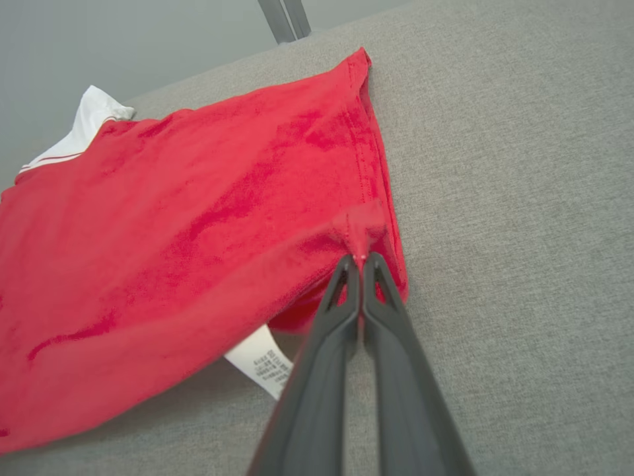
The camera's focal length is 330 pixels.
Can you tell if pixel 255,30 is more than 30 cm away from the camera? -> Yes.
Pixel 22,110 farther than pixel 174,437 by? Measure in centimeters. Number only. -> 55.8
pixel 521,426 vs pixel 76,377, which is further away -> pixel 76,377
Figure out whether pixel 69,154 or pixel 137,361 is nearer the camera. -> pixel 137,361
